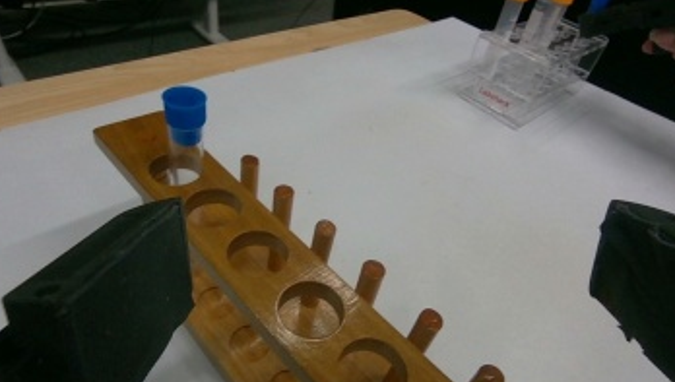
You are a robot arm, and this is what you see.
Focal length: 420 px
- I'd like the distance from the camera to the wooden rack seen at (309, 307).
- 227 millimeters from the camera.
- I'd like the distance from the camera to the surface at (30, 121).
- 359 millimeters from the camera.
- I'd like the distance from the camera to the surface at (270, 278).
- 152 millimeters from the camera.
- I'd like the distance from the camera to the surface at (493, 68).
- 435 millimeters from the camera.
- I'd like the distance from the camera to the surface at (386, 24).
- 653 millimeters from the camera.
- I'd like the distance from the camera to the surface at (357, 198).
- 319 millimeters from the camera.
